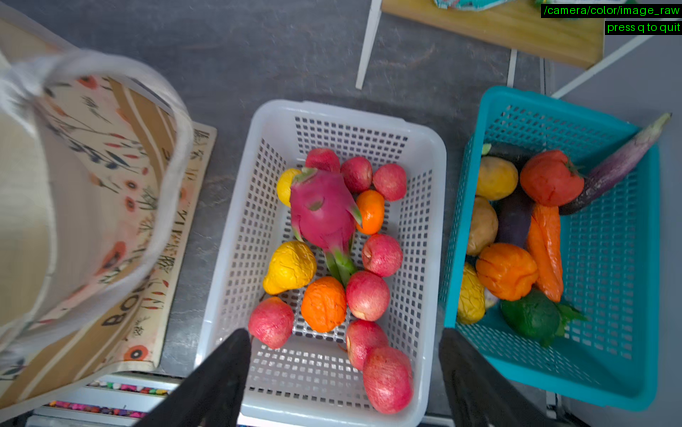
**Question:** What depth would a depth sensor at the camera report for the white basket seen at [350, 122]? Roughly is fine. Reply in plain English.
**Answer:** Around 0.33 m.

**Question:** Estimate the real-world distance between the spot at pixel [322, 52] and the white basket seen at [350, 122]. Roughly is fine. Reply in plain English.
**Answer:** 0.22 m or so.

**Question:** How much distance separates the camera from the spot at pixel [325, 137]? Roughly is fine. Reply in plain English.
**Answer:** It's roughly 0.37 m from the lens.

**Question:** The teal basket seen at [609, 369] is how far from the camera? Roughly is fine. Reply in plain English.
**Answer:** The depth is 0.31 m.

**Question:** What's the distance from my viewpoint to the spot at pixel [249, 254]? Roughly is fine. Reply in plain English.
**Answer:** It's about 0.33 m away.

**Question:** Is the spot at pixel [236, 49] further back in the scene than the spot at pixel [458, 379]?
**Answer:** yep

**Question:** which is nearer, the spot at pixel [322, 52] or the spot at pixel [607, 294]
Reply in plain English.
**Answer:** The spot at pixel [607, 294] is closer.

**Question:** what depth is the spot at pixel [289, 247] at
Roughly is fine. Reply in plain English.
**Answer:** Looks like 0.33 m.

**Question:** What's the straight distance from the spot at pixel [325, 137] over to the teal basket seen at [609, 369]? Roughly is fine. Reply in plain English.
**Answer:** Around 0.48 m.

